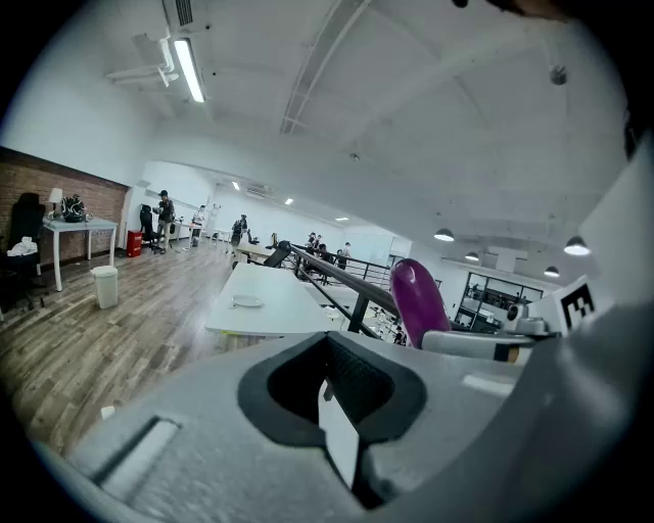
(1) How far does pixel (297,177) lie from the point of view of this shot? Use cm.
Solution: 322.4 centimetres.
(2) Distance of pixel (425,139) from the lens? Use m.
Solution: 2.126 metres.
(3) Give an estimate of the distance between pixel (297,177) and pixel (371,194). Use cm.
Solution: 201.7 centimetres.
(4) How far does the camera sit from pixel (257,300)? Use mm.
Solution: 781 millimetres.
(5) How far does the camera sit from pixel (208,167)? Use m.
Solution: 2.435 metres.
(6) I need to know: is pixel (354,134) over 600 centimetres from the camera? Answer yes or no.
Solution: No.
